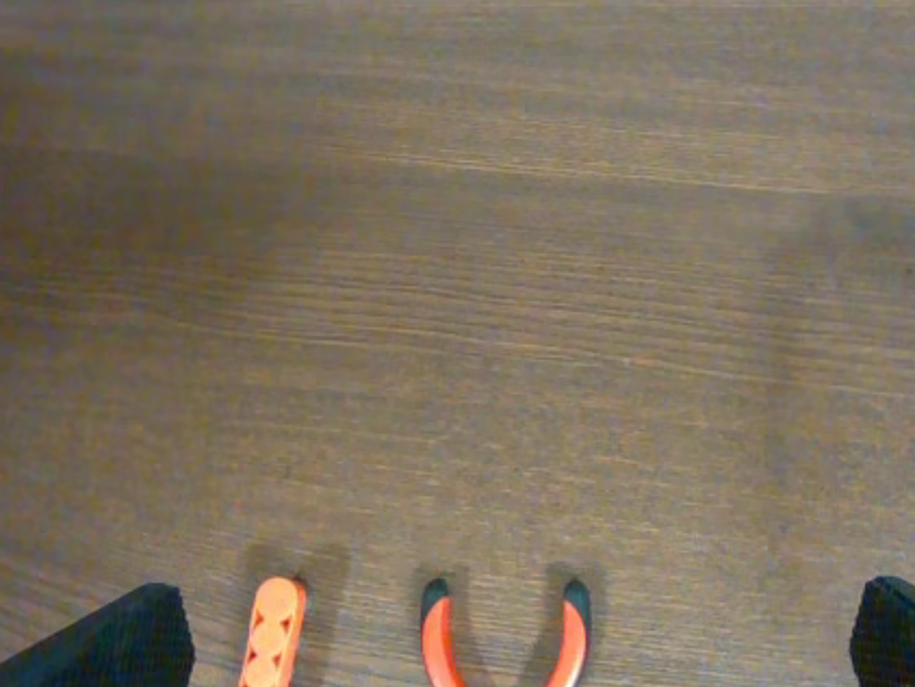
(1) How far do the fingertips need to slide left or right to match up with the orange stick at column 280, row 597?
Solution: 10.7 cm to the left.
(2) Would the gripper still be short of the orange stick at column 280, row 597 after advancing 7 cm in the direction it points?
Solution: Yes.
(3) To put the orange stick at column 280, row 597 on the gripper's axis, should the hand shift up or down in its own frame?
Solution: Down.
